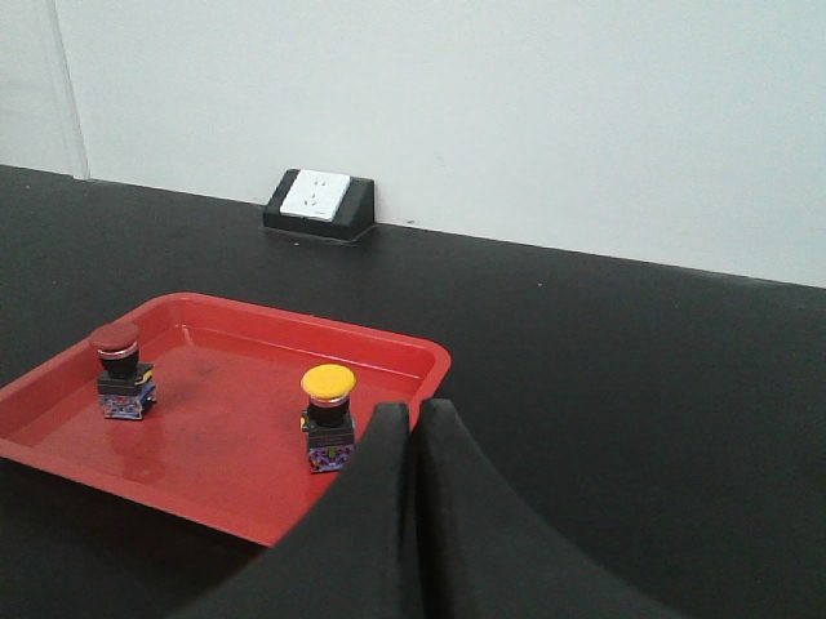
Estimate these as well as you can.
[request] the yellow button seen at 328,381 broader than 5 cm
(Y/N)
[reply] N
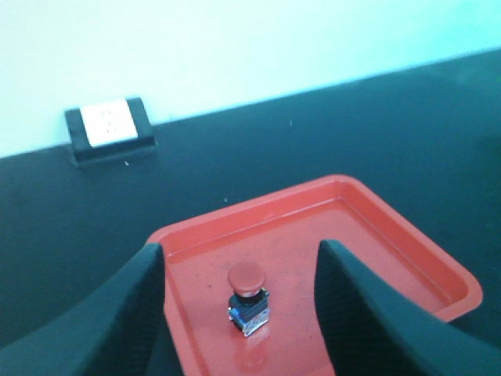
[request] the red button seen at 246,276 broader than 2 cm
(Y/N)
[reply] Y
